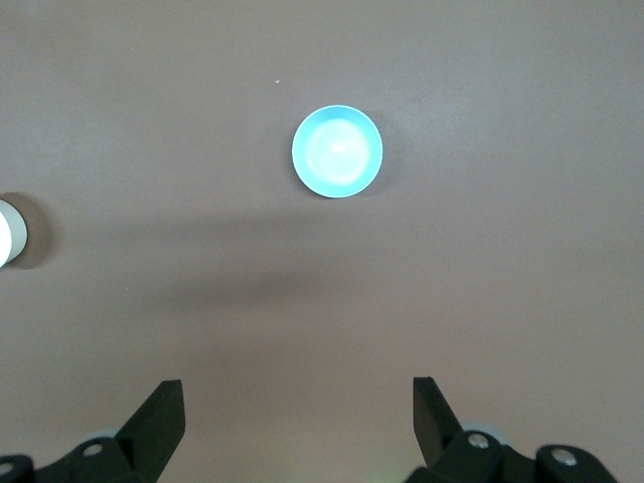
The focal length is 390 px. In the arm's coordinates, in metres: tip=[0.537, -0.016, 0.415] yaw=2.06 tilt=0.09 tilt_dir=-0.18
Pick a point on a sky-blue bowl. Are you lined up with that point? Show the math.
Sky-blue bowl: pixel (337, 151)
Spot straight below the gripper: (330, 229)
Gap right in the image ~ 0.011 m
Gap up in the image ~ 0.112 m
Image right, in the arm's axes = (cos(yaw), sin(yaw)) = (cos(2.06), sin(2.06)) = (-0.470, 0.883)
Image up, in the arm's axes = (-sin(yaw), cos(yaw)) = (-0.883, -0.470)
Move = gap right * image right + gap up * image up = 0.011 * (-0.470, 0.883) + 0.112 * (-0.883, -0.470) = (-0.104, -0.043) m
Goal = tip + move = (0.537, -0.016) + (-0.104, -0.043) = (0.433, -0.059) m
Distance to move = sqrt((-0.104)**2 + (-0.043)**2) = 0.113 m
Lined up (within 0.02 m)? 0.113 >= 0.02, so no
